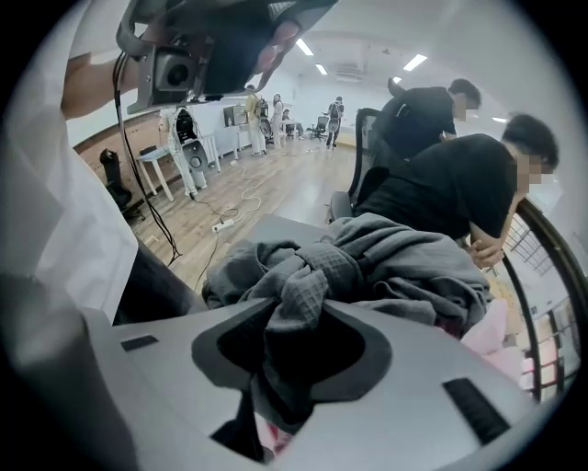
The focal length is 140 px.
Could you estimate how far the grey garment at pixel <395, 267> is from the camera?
0.11 metres

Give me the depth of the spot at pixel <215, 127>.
2.31 metres

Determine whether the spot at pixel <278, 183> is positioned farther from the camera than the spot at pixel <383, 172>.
Yes

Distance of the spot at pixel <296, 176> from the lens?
2.20 metres

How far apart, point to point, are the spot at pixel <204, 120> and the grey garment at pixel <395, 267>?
3.51 metres

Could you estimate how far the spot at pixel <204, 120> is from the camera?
2.00 metres

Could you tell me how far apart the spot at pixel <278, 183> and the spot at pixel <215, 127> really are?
2.16 metres

